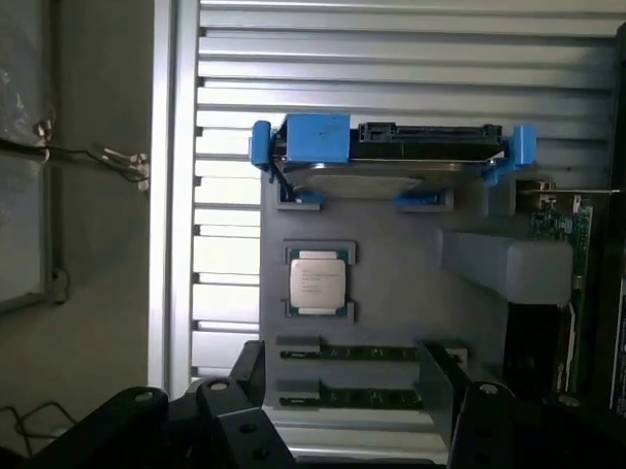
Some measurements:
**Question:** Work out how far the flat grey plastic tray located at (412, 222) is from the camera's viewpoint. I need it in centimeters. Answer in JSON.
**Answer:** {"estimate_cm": 32.1}

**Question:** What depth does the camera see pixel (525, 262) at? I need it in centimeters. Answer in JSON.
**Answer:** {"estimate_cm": 18.5}

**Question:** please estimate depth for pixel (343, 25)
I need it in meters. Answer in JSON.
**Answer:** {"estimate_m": 0.324}

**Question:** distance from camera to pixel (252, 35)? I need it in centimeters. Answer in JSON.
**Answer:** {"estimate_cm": 32.7}

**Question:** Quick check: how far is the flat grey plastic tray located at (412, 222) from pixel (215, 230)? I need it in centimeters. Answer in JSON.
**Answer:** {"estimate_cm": 16.0}

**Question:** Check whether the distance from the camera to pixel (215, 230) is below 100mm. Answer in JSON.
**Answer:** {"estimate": false}

